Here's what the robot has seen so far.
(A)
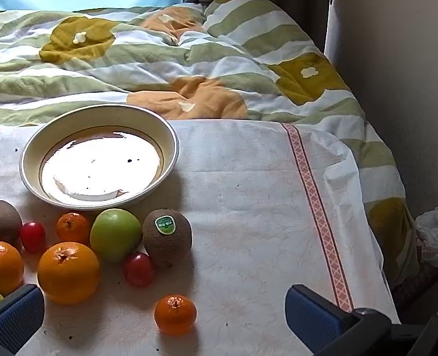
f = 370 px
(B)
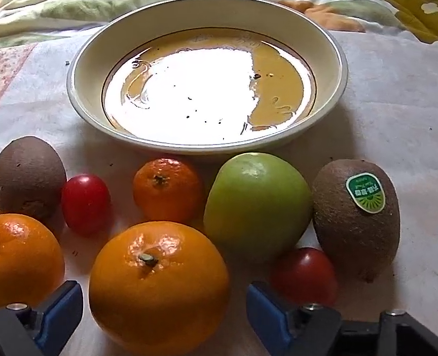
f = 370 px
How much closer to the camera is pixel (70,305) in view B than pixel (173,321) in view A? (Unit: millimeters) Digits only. 202
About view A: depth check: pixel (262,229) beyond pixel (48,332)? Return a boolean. True
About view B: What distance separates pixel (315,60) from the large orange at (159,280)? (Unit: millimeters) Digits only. 218
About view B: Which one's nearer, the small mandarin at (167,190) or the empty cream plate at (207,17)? small mandarin
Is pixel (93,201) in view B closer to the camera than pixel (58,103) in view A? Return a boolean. True
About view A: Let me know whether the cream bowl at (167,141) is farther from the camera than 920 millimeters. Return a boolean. False
